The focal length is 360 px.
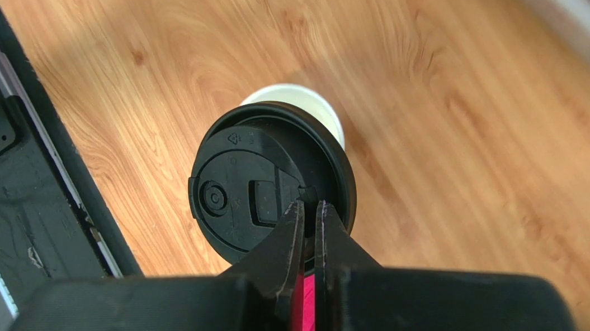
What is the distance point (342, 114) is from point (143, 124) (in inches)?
8.31

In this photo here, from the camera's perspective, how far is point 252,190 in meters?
0.164

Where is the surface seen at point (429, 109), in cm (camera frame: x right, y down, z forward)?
(12.5, -5.2, 32.8)

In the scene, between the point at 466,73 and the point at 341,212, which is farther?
the point at 466,73

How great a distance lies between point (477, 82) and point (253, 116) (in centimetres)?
24.1

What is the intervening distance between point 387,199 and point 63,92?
37.0 cm

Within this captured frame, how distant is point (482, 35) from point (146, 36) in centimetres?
33.3

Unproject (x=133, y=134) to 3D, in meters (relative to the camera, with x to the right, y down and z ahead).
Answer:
(-0.172, -0.033, 0.391)

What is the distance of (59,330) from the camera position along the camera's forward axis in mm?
32

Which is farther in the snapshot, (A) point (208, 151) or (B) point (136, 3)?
(B) point (136, 3)

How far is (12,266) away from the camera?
0.417 meters

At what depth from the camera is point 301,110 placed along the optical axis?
16.4 cm

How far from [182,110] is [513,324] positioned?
1.250 ft

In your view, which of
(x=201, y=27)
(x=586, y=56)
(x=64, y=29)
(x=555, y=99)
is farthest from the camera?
(x=64, y=29)

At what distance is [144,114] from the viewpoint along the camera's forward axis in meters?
0.388

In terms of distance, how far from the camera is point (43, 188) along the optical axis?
0.414m

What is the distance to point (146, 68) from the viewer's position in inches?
15.24

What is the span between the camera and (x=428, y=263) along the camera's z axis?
0.330 meters

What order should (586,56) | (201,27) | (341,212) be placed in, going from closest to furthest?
(341,212) → (586,56) → (201,27)

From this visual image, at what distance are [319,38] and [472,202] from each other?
210 mm

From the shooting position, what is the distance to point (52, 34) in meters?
0.411

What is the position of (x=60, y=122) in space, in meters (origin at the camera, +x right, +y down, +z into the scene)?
(-0.263, -0.048, 0.413)

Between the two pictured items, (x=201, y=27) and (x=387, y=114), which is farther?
(x=201, y=27)
